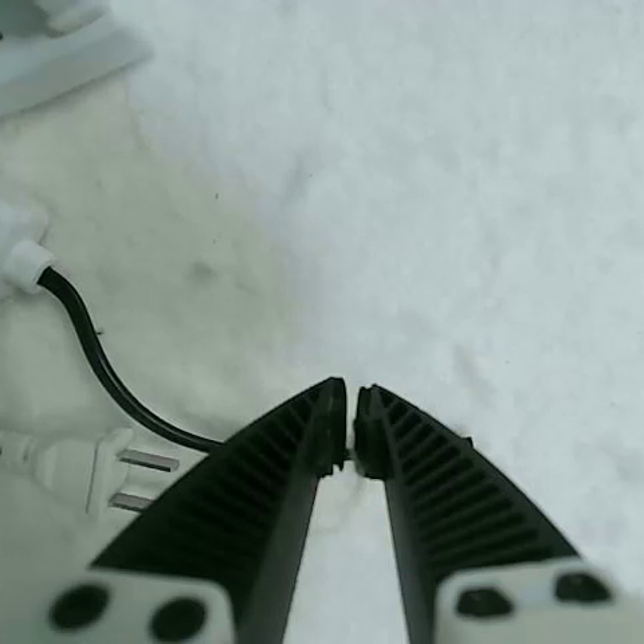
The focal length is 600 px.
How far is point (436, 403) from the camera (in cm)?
16.1
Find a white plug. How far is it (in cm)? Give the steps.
Position in the image: (86, 472)
Opposite edges: (77, 436), (79, 510)
Apparent size = sqrt((79 - 77)^2 + (510 - 436)^2) = 74 px
True size: about 1.9 cm
Distance = focal length * true size / apparent size = 600 * 1.9 / 74 = 15.4 cm
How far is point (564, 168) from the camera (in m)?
0.152
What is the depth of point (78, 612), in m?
0.071
